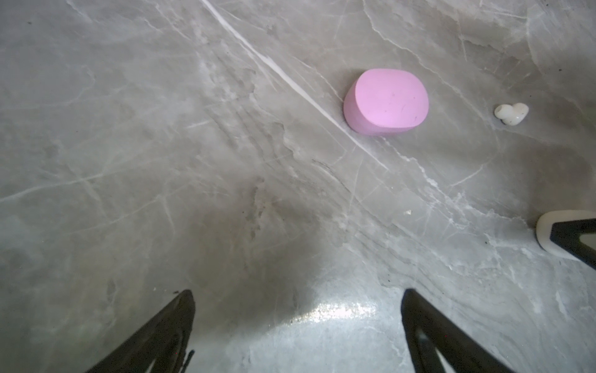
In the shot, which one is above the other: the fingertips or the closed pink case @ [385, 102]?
The closed pink case @ [385, 102]

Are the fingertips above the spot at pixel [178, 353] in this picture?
Yes

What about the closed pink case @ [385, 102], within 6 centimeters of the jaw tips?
No

